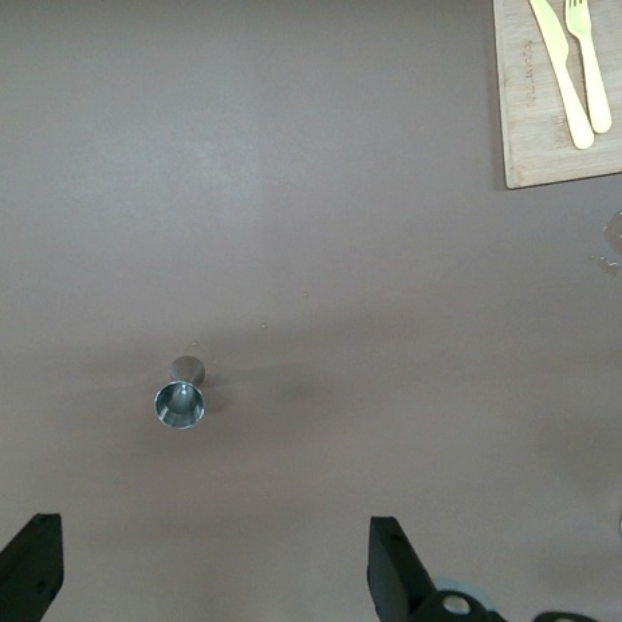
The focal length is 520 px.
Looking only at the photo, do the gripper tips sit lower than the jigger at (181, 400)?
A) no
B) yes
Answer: B
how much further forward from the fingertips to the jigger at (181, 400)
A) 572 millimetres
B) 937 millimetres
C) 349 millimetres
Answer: C
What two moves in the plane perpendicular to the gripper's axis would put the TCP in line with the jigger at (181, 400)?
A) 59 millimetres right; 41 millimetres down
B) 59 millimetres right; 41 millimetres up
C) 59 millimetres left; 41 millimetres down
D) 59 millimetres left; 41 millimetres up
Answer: C
